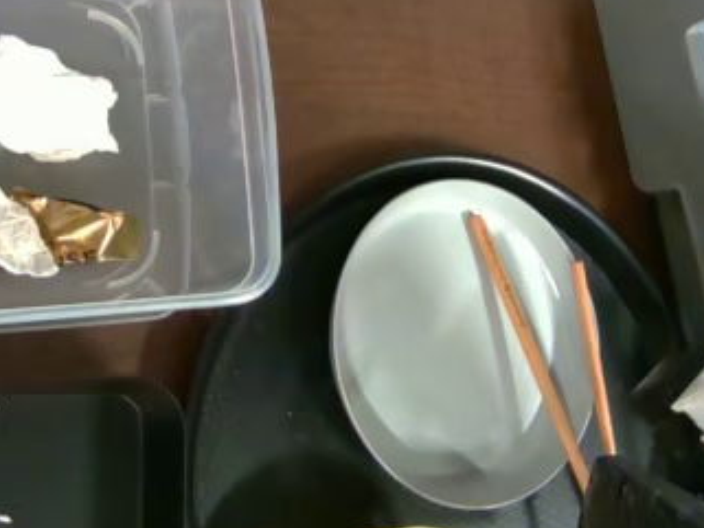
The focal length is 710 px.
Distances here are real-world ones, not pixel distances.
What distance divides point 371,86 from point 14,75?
22.0cm

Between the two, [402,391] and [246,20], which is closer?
[246,20]

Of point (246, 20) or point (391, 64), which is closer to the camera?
point (246, 20)

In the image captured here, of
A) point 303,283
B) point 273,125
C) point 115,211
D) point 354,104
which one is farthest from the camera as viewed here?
point 354,104

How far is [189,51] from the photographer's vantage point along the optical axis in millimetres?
354

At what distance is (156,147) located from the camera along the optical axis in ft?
1.203

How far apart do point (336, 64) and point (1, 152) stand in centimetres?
20.6

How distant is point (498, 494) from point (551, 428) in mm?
57

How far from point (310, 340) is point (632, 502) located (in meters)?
0.308

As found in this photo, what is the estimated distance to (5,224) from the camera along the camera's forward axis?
29.0cm

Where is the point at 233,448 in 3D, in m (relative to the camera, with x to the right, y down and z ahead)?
(-0.062, 0.094, 0.363)

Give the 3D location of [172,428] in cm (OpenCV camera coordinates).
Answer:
(-8.7, 7.9, 33.6)

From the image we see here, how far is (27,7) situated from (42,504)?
9.74 inches

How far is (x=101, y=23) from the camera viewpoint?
0.362 metres

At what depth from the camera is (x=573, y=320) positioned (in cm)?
47.2

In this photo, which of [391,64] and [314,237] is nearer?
[314,237]

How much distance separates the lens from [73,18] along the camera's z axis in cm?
35.5

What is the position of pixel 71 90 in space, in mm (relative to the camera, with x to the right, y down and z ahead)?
(-129, -80, 311)

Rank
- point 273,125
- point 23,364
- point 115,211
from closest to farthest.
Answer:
point 273,125 < point 23,364 < point 115,211

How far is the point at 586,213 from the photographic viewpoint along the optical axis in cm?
48.5

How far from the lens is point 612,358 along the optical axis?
503 millimetres

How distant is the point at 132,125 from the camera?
36.2 cm

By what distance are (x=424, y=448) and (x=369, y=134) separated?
18.7 cm
